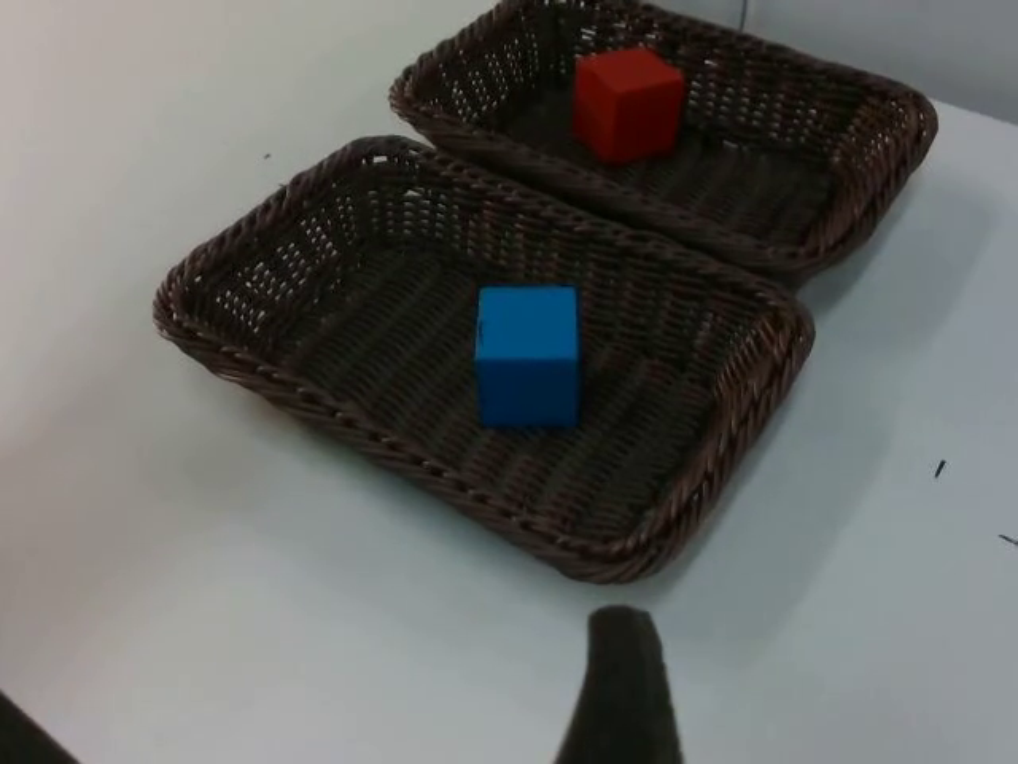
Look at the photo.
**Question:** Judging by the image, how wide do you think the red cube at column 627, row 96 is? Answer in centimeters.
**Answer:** 7 cm

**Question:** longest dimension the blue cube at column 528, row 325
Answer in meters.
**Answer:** 0.07 m

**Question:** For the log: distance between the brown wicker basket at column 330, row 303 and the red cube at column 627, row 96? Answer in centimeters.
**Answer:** 22 cm

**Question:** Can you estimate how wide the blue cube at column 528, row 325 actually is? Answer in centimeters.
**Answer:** 5 cm

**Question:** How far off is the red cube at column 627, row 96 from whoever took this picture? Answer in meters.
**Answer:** 0.58 m

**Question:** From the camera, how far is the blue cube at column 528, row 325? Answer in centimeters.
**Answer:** 47 cm

